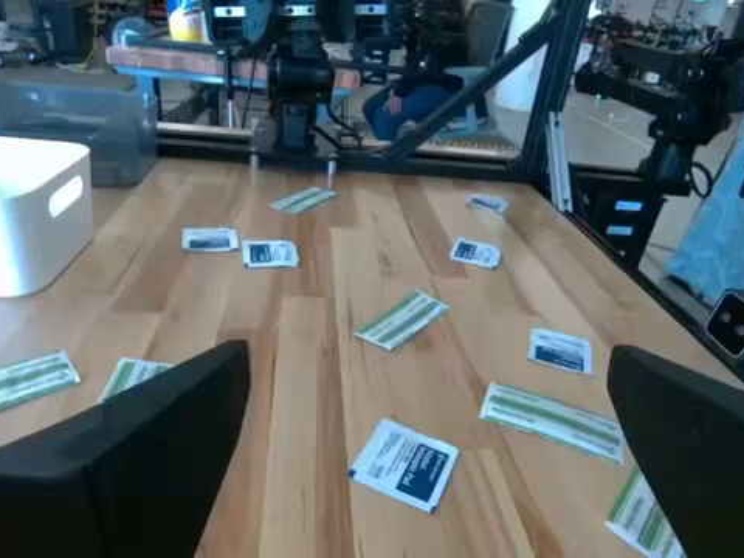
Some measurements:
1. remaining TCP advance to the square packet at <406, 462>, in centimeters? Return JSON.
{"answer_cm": 13.6}
